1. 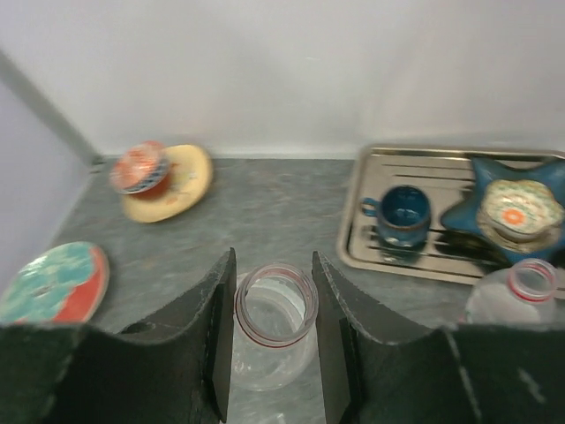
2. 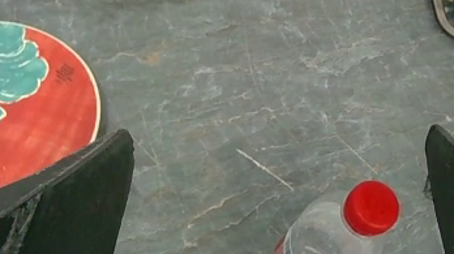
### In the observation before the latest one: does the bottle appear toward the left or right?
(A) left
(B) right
(B) right

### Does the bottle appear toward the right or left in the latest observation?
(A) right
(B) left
(A) right

